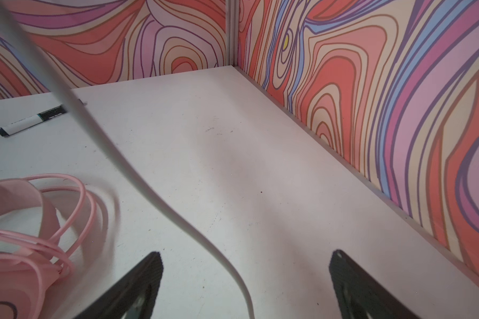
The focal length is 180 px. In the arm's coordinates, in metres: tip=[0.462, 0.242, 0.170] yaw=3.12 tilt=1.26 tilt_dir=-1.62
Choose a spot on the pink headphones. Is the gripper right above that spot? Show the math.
Pink headphones: at (45, 271)
Spot straight below the gripper: (230, 310)
Gap right in the picture ~ -0.188 m
Gap up in the picture ~ 0.023 m
Picture right, in the arm's axes = (cos(yaw), sin(yaw)) = (cos(3.12), sin(3.12)) = (-1.000, 0.022)
Picture up, in the arm's axes = (-sin(yaw), cos(yaw)) = (-0.022, -1.000)
Move = gap right * picture right + gap up * picture up = -0.188 * (-1.000, 0.022) + 0.023 * (-0.022, -1.000) = (0.187, -0.027) m
Goal = tip + move = (0.462, 0.242) + (0.187, -0.027) = (0.649, 0.215) m
Length of the move = sqrt(0.187**2 + (-0.027)**2) = 0.189 m
Lined up (within 0.02 m)? 0.189 >= 0.02, so no
